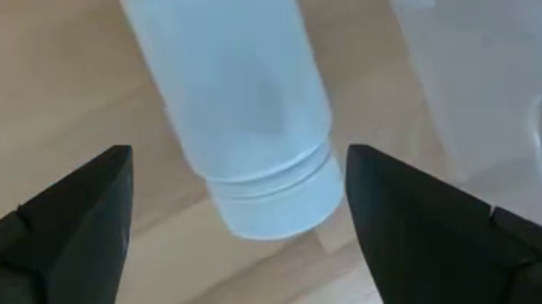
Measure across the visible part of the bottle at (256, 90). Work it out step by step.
Actual size ≈ 3.8 cm
Edges: (170, 119), (318, 70)
Size in pixels = √((318 - 170)² + (119 - 70)²) = 156 px
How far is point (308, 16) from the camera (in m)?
0.151
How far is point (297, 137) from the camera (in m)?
0.121
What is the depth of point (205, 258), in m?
0.170
